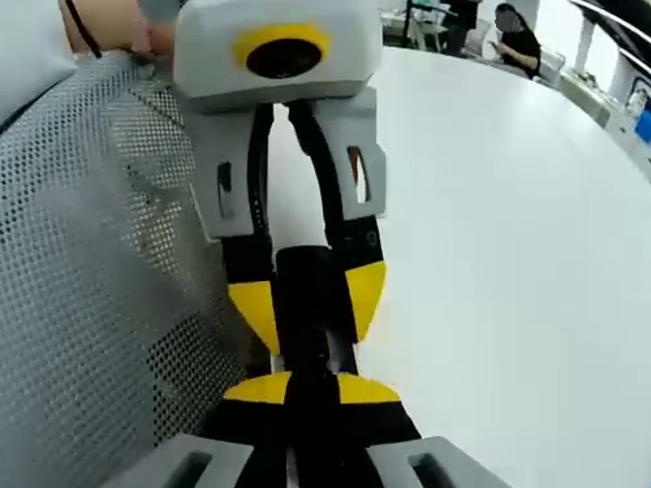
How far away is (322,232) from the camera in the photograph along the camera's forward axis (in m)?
0.20

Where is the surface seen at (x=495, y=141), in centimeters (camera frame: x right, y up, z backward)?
(24.1, 14.2, -31.3)

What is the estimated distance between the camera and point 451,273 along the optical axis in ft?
0.60

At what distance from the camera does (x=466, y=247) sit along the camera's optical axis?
19.8cm

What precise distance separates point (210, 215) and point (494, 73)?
3.013 feet

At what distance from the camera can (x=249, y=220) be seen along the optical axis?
115 mm

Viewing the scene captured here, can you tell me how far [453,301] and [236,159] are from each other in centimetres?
15.8

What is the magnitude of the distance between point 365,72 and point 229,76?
0.04 meters

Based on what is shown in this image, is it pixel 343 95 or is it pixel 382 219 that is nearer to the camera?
pixel 343 95

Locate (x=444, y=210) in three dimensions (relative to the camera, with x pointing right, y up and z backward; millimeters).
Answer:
(104, 29, -222)

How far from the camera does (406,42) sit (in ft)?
5.28

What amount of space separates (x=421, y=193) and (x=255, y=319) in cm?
18.1

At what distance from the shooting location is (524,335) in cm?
15.2

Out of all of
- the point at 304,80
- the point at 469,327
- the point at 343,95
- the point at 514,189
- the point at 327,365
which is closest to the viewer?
the point at 304,80

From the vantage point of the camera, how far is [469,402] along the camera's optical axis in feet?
0.42

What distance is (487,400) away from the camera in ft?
0.42

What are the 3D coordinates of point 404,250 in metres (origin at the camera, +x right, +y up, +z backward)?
(0.058, -0.005, -0.195)

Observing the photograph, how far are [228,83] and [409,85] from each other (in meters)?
0.45

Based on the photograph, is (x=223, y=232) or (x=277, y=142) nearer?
(x=223, y=232)

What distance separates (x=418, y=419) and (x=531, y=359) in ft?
0.31

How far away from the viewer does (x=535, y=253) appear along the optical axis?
196mm

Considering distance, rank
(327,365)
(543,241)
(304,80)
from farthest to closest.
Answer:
(543,241), (327,365), (304,80)

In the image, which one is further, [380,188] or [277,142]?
[277,142]
